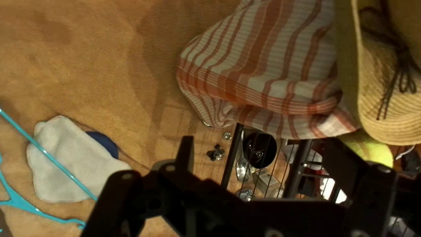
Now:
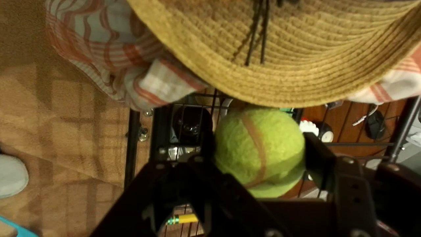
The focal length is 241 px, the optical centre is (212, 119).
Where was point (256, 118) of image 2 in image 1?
[377, 149]
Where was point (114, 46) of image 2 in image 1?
[298, 103]
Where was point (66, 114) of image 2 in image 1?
[168, 133]
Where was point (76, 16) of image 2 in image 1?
[252, 78]
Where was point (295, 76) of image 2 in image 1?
[393, 125]
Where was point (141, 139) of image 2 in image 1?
[218, 158]
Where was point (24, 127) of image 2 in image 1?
[138, 140]
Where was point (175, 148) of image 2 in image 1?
[243, 168]
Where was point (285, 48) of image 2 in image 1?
[395, 110]
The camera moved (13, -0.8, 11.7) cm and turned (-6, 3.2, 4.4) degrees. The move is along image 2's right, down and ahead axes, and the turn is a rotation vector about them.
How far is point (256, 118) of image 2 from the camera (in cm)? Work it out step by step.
Match in image 1: (377, 149)
Lens distortion: small
Corrected for the turn = (377, 149) rotated by (6, -3.2, -4.4) degrees = (358, 111)
Shift in x = 358 - 256 = 102 px
Pixels from centre = 358 - 212 = 146 px
Depth = (focal length * move right - pixels from centre * move ahead) / shift = (241 * 13 - 146 * 11.7) / 102 = (3133 - 1708.2) / 102 = 1424.8 / 102 = 14.0 cm
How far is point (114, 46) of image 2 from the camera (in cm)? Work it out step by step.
Match in image 1: (298, 103)
Lens distortion: small
Corrected for the turn = (298, 103) rotated by (6, -3.2, -4.4) degrees = (282, 72)
Shift in x = 282 - 114 = 168 px
Pixels from centre = 282 - 212 = 70 px
Depth = (focal length * move right - pixels from centre * move ahead) / shift = (241 * 13 - 70 * 11.7) / 168 = (3133 - 819) / 168 = 2314 / 168 = 13.8 cm
